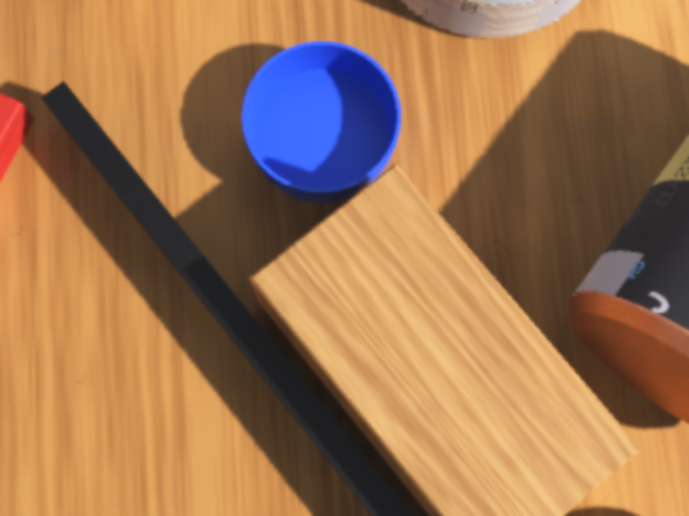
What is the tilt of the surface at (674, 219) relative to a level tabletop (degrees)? 51 deg
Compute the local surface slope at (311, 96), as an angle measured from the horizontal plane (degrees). 0 deg
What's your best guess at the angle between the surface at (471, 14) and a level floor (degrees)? 90 deg
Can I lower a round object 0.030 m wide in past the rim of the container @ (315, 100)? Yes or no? yes
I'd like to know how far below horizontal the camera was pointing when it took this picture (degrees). 78 deg
